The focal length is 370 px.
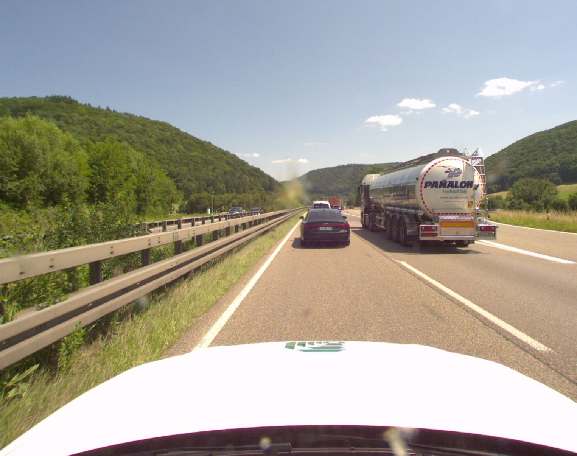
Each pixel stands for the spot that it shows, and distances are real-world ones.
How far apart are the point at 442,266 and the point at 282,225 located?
15638 millimetres

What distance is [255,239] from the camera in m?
14.2

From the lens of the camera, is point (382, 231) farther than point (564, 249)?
Yes

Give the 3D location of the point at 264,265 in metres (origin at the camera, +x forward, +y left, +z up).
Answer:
(9.46, 0.57, -0.91)

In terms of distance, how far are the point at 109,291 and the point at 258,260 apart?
6323mm

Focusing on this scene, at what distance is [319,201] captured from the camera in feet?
95.7

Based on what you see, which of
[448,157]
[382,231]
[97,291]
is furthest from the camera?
[382,231]

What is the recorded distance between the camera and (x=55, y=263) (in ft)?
11.7

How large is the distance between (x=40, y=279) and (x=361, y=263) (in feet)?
23.6

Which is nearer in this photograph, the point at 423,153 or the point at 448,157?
the point at 448,157

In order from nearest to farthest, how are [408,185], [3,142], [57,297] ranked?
1. [57,297]
2. [408,185]
3. [3,142]

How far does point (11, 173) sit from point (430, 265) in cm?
3897

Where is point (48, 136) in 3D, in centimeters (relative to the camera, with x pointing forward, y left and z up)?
(3890, 2456, 946)

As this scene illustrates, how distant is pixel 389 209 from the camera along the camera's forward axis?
17.2 m

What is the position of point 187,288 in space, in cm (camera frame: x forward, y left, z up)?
(594, 155, -93)

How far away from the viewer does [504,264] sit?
883cm

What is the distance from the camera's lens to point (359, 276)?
7676mm

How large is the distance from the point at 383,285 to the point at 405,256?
4071 mm

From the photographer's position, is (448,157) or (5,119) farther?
(5,119)

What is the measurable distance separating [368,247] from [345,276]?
5340 millimetres

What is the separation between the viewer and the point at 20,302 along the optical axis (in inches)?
131

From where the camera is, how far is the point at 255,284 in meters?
7.27

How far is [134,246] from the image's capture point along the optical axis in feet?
16.7
